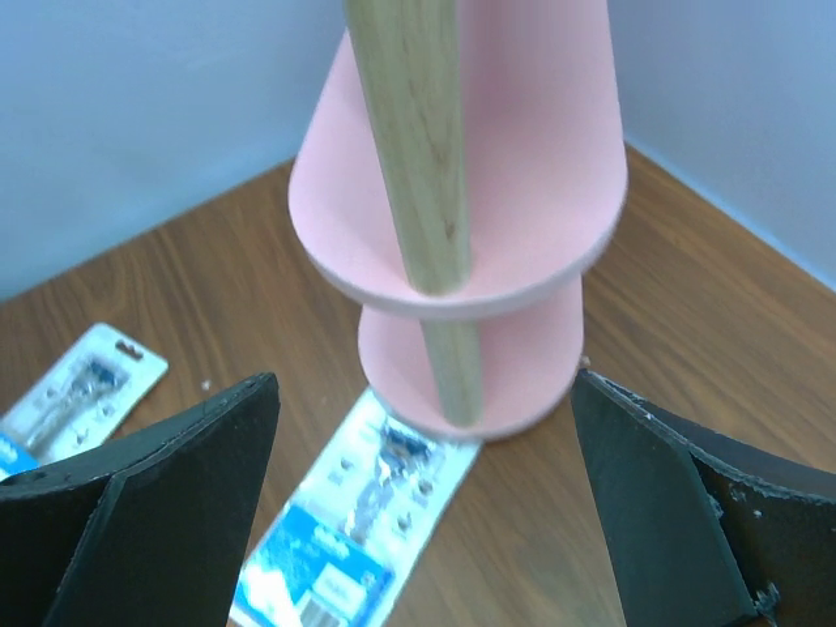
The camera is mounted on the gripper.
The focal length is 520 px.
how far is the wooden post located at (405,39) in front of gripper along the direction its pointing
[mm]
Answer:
Approx. 64 millimetres.
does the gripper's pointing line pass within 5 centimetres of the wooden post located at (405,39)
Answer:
No.
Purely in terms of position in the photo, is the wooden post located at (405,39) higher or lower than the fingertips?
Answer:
Higher.
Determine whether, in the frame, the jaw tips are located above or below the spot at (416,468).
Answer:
Above.
